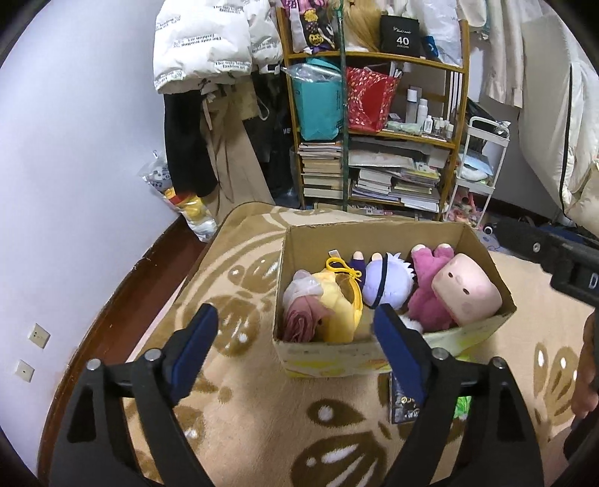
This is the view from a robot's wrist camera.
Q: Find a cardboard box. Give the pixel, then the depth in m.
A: x=374, y=240, 0.28 metres
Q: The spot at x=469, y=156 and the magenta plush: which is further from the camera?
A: The spot at x=469, y=156.
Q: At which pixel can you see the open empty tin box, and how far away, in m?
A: No open empty tin box visible.
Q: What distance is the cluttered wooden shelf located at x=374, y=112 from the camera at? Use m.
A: Roughly 0.74 metres.
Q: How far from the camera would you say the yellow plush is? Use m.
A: Roughly 0.23 metres.
